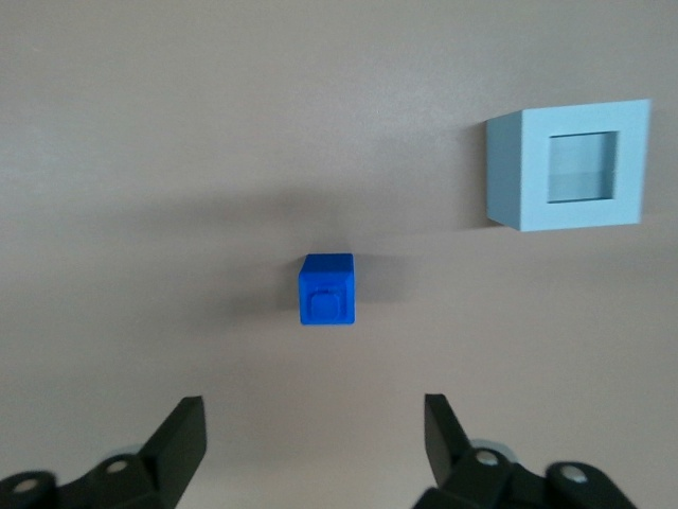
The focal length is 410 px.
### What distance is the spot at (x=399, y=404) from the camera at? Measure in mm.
428

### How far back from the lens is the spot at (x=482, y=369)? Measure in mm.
418

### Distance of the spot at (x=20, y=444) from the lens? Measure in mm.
442

